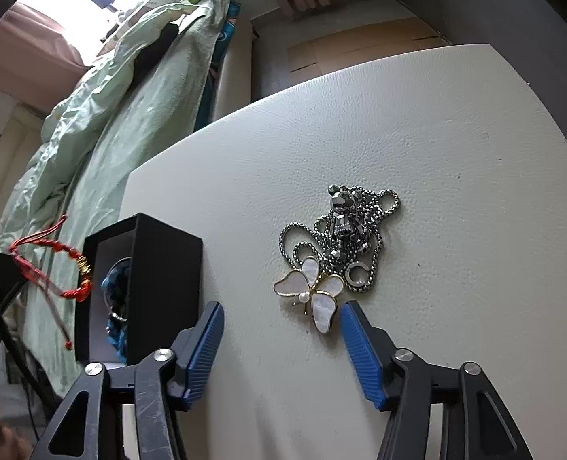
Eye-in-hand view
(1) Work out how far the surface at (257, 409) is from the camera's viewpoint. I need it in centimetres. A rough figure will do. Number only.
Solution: 12
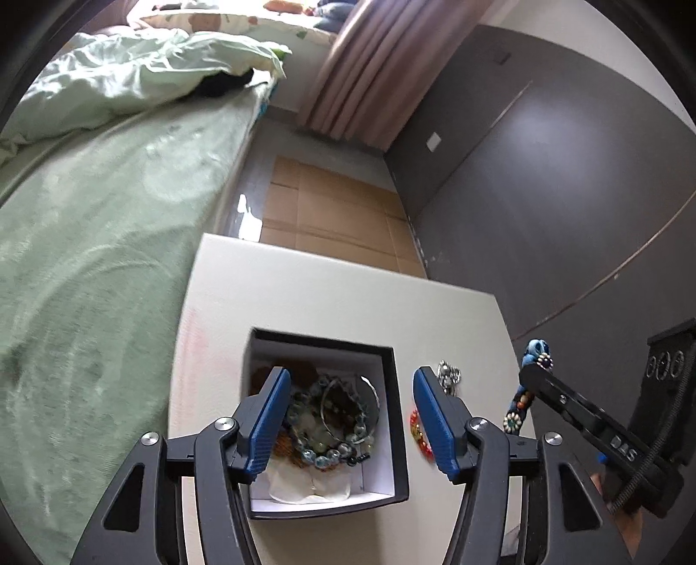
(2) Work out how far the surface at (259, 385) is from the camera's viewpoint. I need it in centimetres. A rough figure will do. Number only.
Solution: 18
